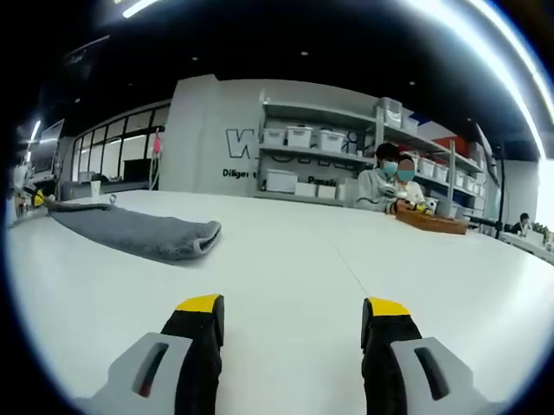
> 100 millimetres — is the towel @ (138, 232) closer than that to the camera?
no
> 2000 millimetres — is the seated person @ (385, 186) closer than that to the camera?
yes
> 800 millimetres — is the spot at (157, 212) closer than that to the camera?
yes
> 300 millimetres — is the wooden tray @ (431, 222) closer than that to the camera?
no
> 1800 millimetres — is the spot at (220, 104) closer than that to the camera?
no
> 1400 millimetres — is the spot at (224, 181) closer than that to the camera?
no
> Report the depth value at the spot at (227, 338). In mm, please. A rough figure will do. Write numbers in words.
one hundred eight millimetres
> For my depth test, please say which of the spot at (310, 346) and the spot at (306, 267) is the farther object.
the spot at (306, 267)
